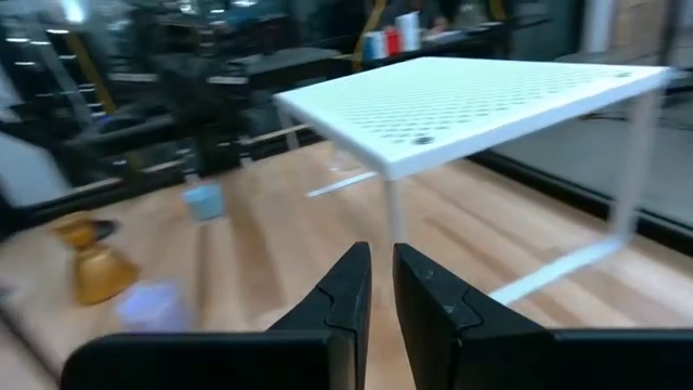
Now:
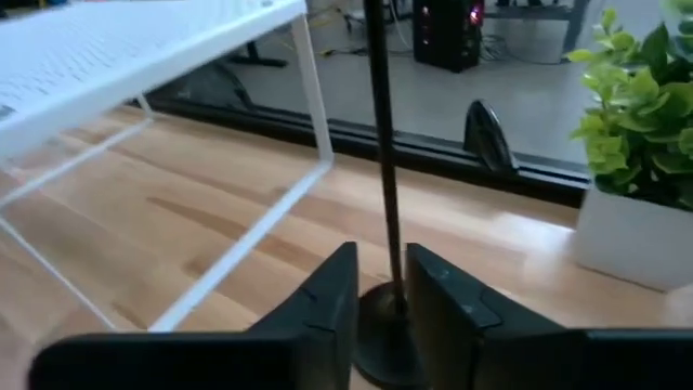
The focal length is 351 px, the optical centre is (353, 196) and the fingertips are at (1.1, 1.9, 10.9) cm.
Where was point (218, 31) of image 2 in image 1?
[581, 96]
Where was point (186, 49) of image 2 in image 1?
[550, 109]
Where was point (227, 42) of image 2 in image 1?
[581, 107]
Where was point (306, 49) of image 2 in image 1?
[647, 121]
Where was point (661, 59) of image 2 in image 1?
out of view
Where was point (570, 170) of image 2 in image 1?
out of view
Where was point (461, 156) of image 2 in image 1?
out of view
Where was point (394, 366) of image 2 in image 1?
out of view
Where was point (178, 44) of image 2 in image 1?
[544, 104]
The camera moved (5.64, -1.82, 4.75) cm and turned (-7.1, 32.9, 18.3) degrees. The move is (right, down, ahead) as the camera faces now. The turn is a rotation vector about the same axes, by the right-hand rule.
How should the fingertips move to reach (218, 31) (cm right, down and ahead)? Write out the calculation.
In image 1: (581, 96)
Lens distortion: small
Corrected for the turn = (581, 96) rotated by (7.1, -32.9, -18.3) degrees = (318, 35)
Shift in x = 318 - 218 = 100 px
Pixels from centre = 318 - 353 = -35 px
Depth = (focal length * move right - pixels from centre * move ahead) / shift = (351 * 5.64 - (-35) * 4.75) / 100 = (1979.64 - (-166.25)) / 100 = 2145.89 / 100 = 21.5 cm
Right of the camera ≈ -8.4 cm
Down from the camera ≈ -10.2 cm
Offset = (right, down, depth) - fingertips = (-8.4, -10.2, 21.5) - (1.1, 1.9, 10.9) = (-9.5, -12.1, 10.6) cm
Between the fingers? no
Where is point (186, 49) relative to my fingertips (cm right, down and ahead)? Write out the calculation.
In image 1: (550, 109)
Lens distortion: small
Corrected for the turn = (550, 109) rotated by (7.1, -32.9, -18.3) degrees = (297, 50)
Shift in x = 297 - 186 = 111 px
Pixels from centre = 297 - 353 = -56 px
Depth = (focal length * move right - pixels from centre * move ahead) / shift = (351 * 5.64 - (-56) * 4.75) / 111 = (1979.64 - (-266)) / 111 = 2245.64 / 111 = 20.2 cm
Right of the camera ≈ -9.8 cm
Down from the camera ≈ -8.6 cm
Offset = (right, down, depth) - fingertips = (-9.8, -8.6, 20.2) - (1.1, 1.9, 10.9) = (-10.9, -10.5, 9.3) cm
Between the fingers? no
